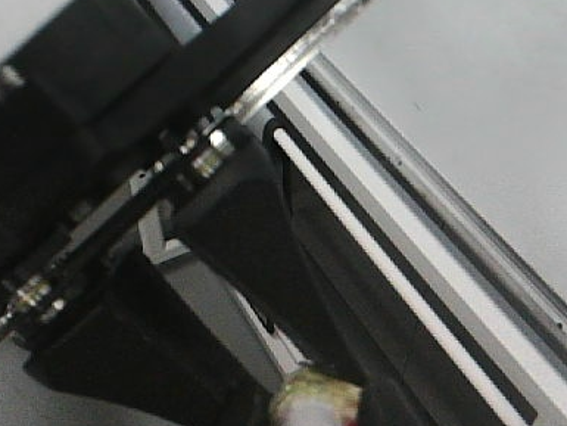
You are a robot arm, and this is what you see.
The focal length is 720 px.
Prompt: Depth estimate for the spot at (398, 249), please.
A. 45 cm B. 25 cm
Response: A. 45 cm

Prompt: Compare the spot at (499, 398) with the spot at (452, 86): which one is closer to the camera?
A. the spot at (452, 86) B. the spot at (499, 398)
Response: A. the spot at (452, 86)

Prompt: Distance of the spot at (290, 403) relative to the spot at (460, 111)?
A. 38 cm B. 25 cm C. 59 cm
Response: B. 25 cm

